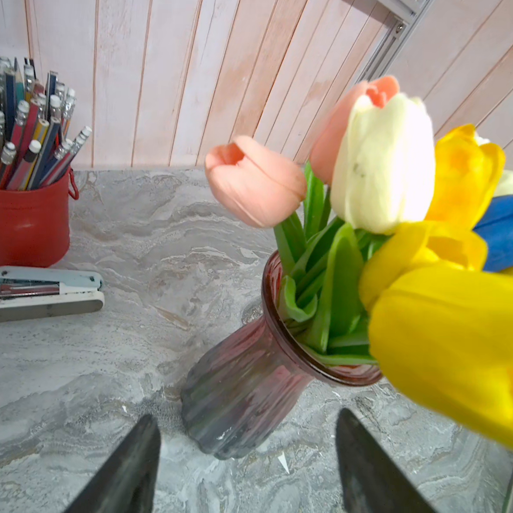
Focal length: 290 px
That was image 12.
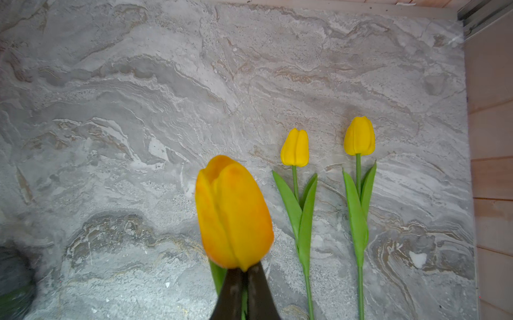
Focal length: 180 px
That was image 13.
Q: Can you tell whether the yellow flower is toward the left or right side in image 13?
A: right
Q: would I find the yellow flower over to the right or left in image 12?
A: right
